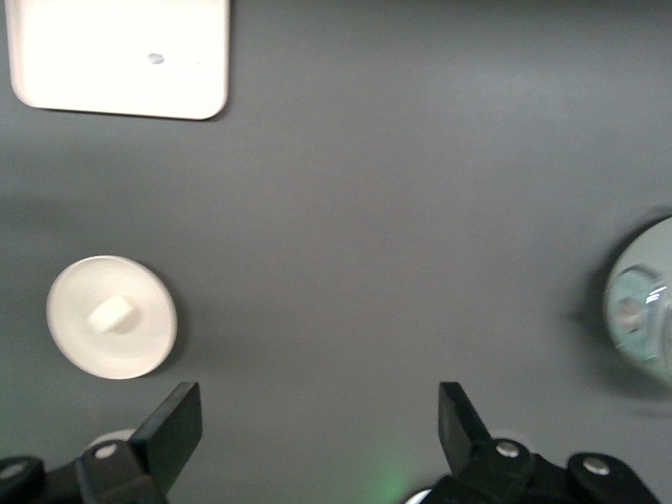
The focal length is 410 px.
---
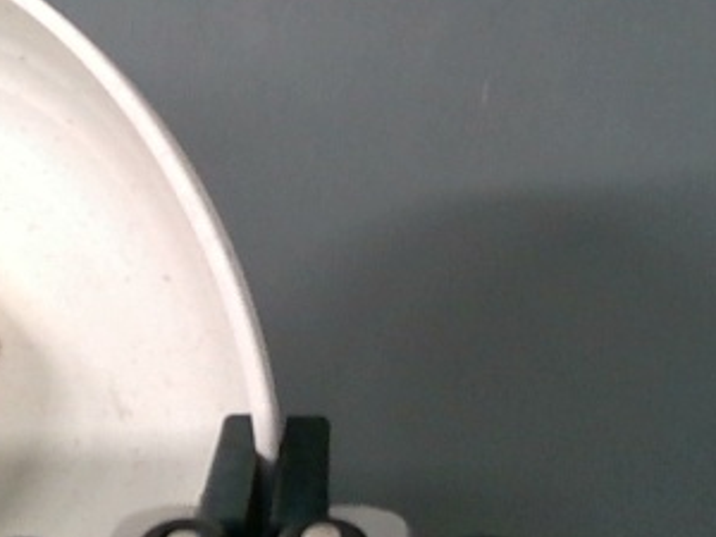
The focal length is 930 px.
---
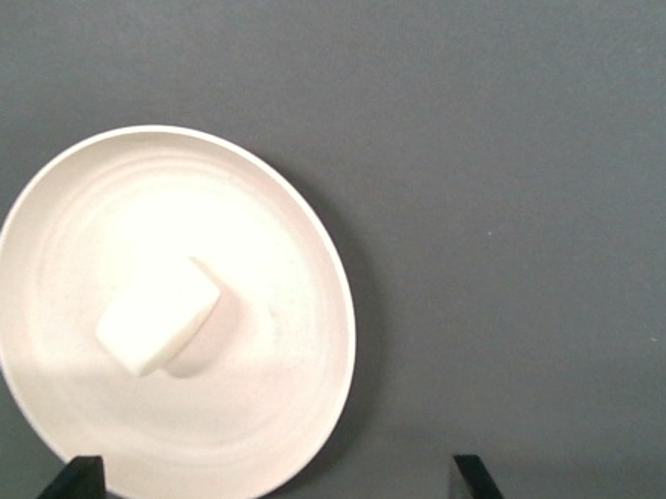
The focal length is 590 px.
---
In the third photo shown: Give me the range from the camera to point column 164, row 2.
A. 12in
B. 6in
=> A.
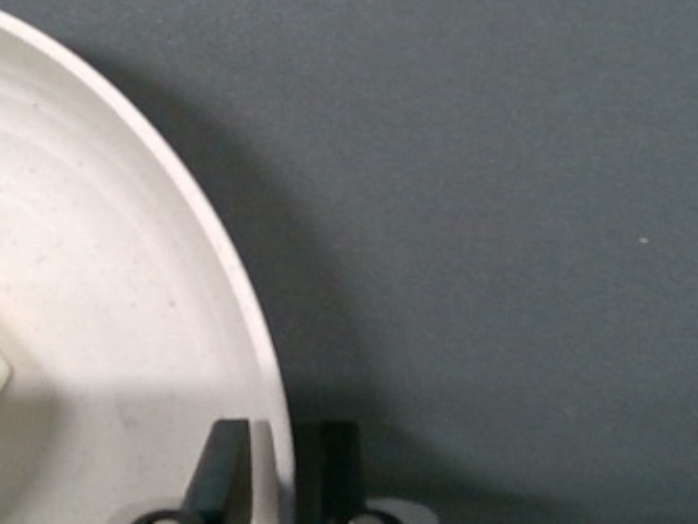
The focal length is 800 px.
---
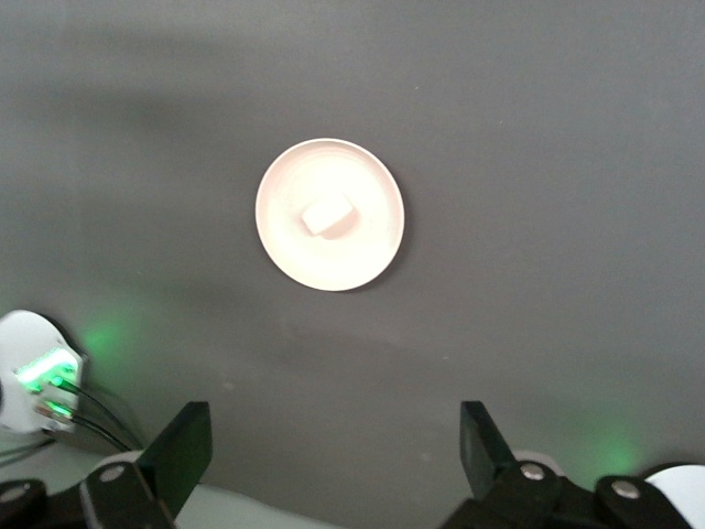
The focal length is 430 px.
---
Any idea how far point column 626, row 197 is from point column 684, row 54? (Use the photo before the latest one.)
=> 1in.
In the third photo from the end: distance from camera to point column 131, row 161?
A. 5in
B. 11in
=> B.
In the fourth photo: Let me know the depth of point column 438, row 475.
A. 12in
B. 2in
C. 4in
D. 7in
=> D.
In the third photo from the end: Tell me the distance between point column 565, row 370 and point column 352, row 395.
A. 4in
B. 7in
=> A.
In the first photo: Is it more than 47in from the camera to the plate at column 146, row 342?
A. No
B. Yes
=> A.
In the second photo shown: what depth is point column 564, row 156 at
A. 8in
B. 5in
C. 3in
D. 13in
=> D.
